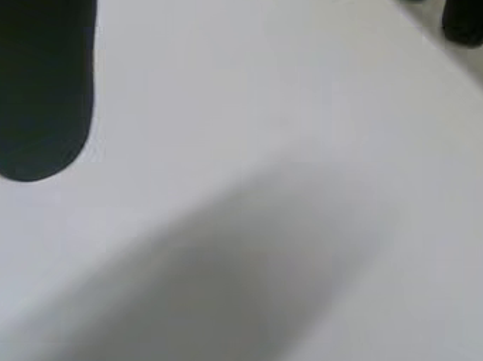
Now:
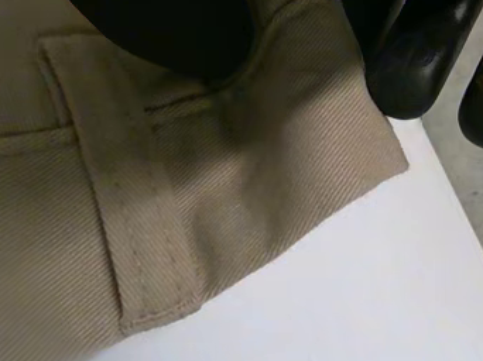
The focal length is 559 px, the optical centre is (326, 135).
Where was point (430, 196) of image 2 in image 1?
out of view
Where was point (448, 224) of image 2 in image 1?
out of view
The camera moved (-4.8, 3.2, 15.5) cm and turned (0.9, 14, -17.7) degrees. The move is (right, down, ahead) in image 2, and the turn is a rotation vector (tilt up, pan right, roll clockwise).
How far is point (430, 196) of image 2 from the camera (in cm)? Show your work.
Match in image 1: out of view, so can't triangulate
Depth by eye ~ 49.7 cm
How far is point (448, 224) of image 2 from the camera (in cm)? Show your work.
Match in image 1: out of view, so can't triangulate
Depth by eye ~ 50.7 cm
